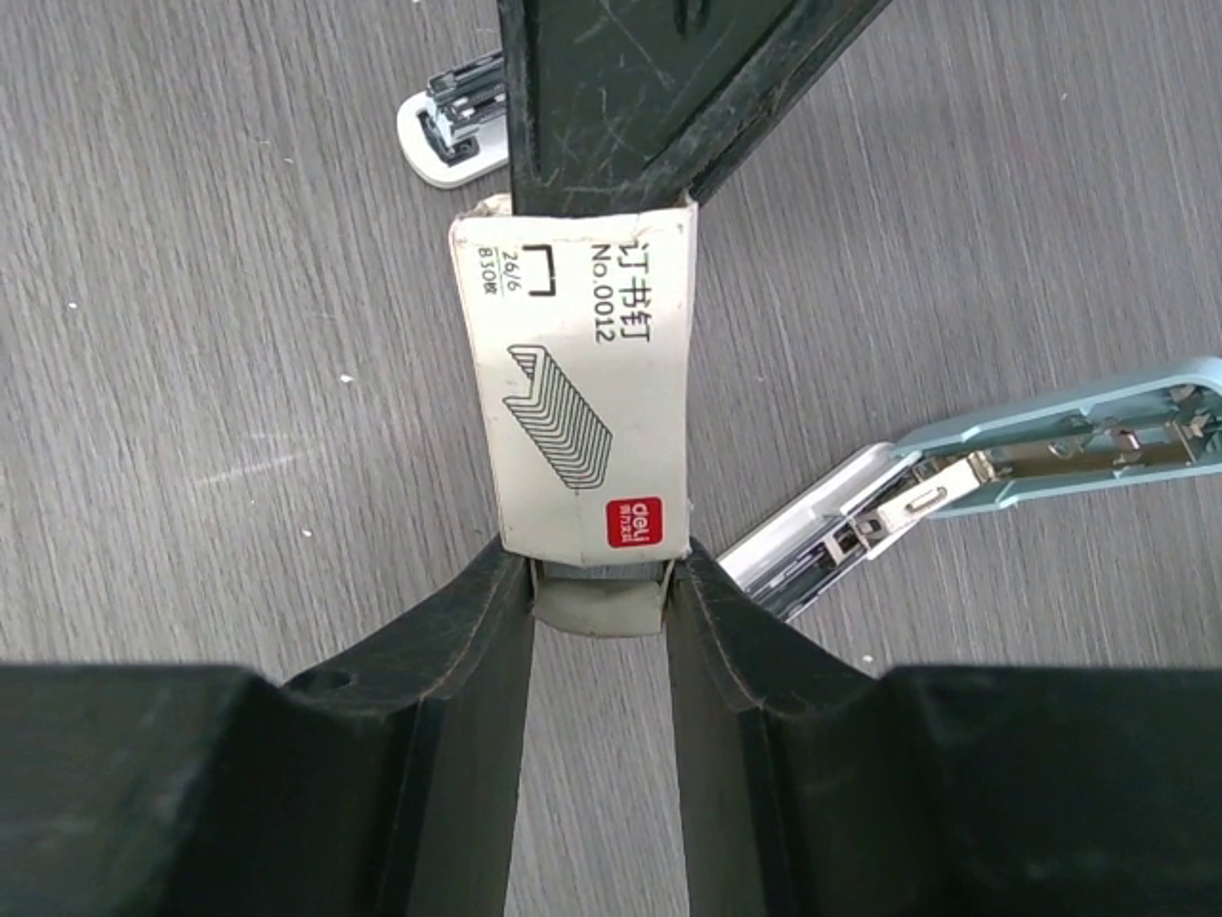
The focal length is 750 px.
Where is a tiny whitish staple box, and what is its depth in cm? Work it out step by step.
Position in the image: (575, 304)
Endpoints: (478, 379), (686, 384)
Span in the image = sqrt((686 - 478)**2 + (384 - 379)**2) = 208 px
True span ~ 2.9 cm
Depth = focal length * true span / span in the image = 750 * 2.9 / 208 = 10.5 cm
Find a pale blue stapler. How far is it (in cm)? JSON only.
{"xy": [1135, 428], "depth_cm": 19.9}
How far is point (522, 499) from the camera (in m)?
0.114
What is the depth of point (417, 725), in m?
0.055
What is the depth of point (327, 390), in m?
0.233
